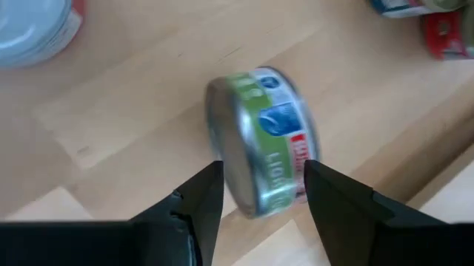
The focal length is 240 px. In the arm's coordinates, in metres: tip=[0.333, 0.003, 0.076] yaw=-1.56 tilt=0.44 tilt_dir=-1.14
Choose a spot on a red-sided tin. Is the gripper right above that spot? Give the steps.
Red-sided tin: pixel (448, 26)
Where the gripper would land: (250, 168)
Error right in the picture ≈ 0.213 m
Error up in the picture ≈ 0.091 m
Picture right, in the arm's axes = (cos(yaw), sin(yaw)) = (cos(-1.56), sin(-1.56)) = (0.011, -1.000)
Picture up, in the arm's axes = (-sin(yaw), cos(yaw)) = (1.000, 0.011)
Move = error right * picture right + error up * picture up = 0.213 * (0.011, -1.000) + 0.091 * (1.000, 0.011) = (0.093, -0.212) m
Goal = tip + move = (0.333, 0.003) + (0.093, -0.212) = (0.426, -0.209) m
Length of the move = sqrt(0.093^2 + (-0.212)^2) = 0.232 m
Lined up (within 0.02 m)? 0.232 >= 0.02, so no
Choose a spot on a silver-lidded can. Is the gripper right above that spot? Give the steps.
Silver-lidded can: pixel (264, 140)
Where the gripper would land: (250, 168)
Error right in the picture ≈ 0.005 m
Error up in the picture ≈ 0.014 m
Picture right, in the arm's axes = (cos(yaw), sin(yaw)) = (cos(-1.56), sin(-1.56)) = (0.011, -1.000)
Picture up, in the arm's axes = (-sin(yaw), cos(yaw)) = (1.000, 0.011)
Move = error right * picture right + error up * picture up = 0.005 * (0.011, -1.000) + 0.014 * (1.000, 0.011) = (0.014, -0.005) m
Goal = tip + move = (0.333, 0.003) + (0.014, -0.005) = (0.347, -0.002) m
Length of the move = sqrt(0.014^2 + (-0.005)^2) = 0.015 m
Lined up (within 0.02 m)? 0.015 < 0.02, so yes
